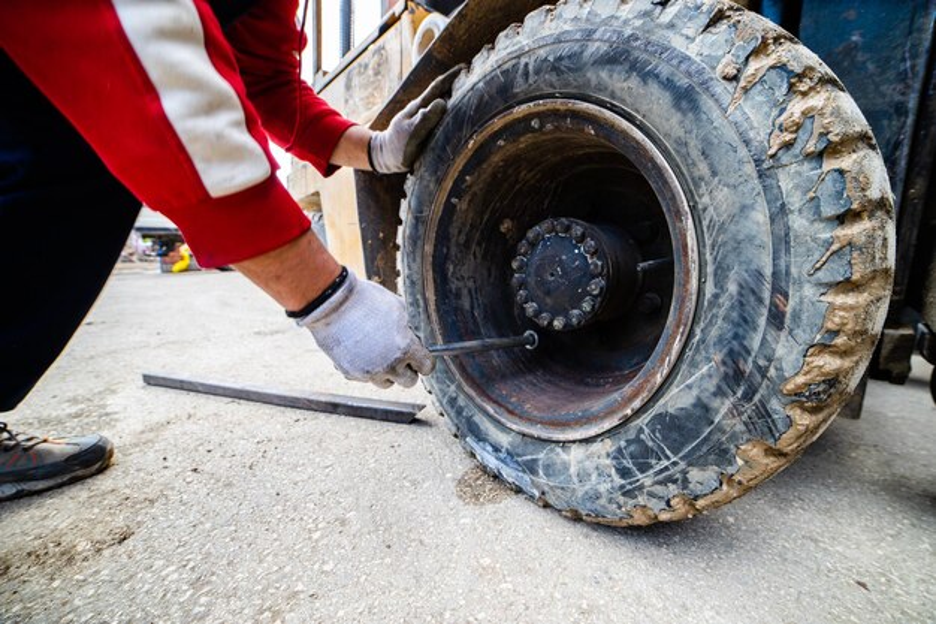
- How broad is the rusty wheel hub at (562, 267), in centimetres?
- About 51.9 cm.
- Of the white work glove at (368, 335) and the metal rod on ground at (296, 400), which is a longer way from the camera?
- The metal rod on ground.
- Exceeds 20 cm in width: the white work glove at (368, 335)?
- No.
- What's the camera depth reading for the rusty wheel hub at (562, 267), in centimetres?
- About 71.4 cm.
